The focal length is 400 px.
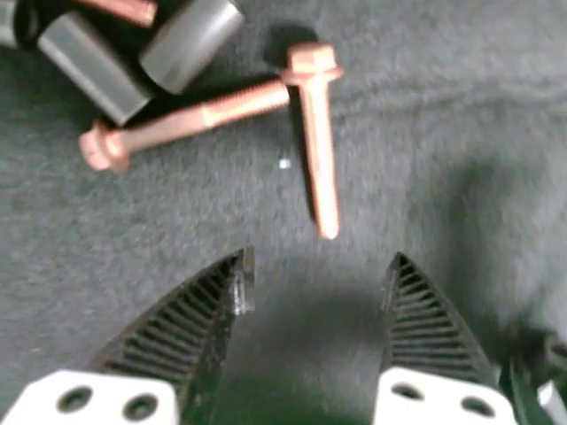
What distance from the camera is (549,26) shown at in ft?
0.435

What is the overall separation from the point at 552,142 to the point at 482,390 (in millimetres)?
116

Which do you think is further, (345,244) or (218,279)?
(345,244)

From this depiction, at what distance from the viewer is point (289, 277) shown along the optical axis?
181 millimetres

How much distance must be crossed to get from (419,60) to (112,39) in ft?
0.348

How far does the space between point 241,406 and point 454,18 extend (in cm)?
20.7

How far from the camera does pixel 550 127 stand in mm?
149

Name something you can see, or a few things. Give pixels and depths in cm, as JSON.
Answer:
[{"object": "copper-coloured hex-head metal bolt", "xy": [315, 141], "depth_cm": 14.7}]

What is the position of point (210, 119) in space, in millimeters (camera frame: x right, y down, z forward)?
(-25, -32, 141)

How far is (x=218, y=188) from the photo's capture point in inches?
6.42

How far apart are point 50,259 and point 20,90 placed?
0.074 m

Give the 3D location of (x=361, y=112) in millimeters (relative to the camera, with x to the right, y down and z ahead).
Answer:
(29, -37, 148)

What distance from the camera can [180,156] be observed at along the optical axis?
15.8 cm

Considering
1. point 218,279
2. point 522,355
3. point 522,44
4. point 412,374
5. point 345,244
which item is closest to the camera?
point 412,374

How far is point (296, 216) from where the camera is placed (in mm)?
168

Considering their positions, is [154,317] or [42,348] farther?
[42,348]

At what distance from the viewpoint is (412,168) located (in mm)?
157

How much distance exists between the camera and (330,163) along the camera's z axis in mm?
153
